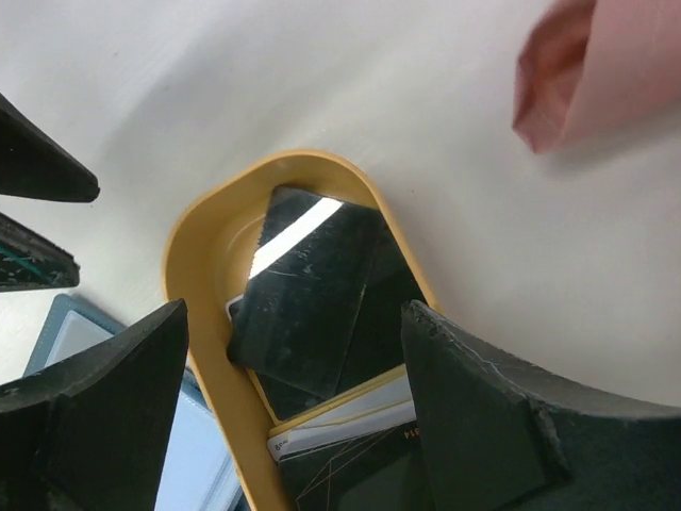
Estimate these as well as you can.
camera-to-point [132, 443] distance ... 0.096 m.
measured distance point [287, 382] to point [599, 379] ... 0.128 m.
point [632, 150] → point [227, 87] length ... 0.187 m.
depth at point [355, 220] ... 0.201 m.
